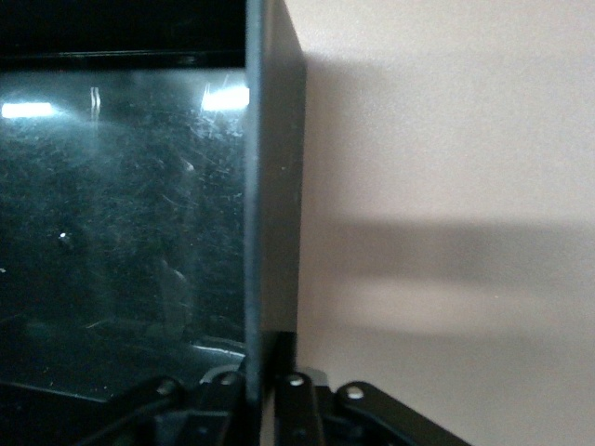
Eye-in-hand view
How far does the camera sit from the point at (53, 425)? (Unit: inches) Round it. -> Close to 9 in.
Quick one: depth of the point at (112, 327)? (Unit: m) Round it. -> I'd say 0.23 m.
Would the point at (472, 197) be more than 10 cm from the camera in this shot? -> yes
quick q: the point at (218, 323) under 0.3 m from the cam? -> yes
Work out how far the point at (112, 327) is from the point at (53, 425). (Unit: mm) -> They're about 66 mm apart.
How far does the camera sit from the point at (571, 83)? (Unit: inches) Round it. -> Maybe 6 in.
